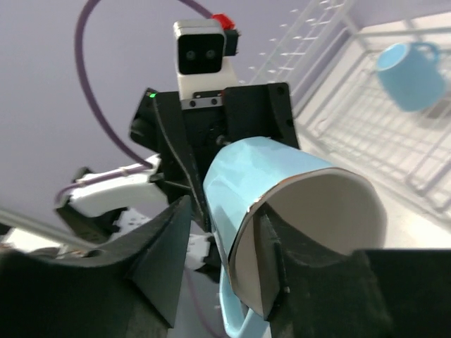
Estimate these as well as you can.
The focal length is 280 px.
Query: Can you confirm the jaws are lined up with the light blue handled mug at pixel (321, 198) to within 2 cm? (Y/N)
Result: N.
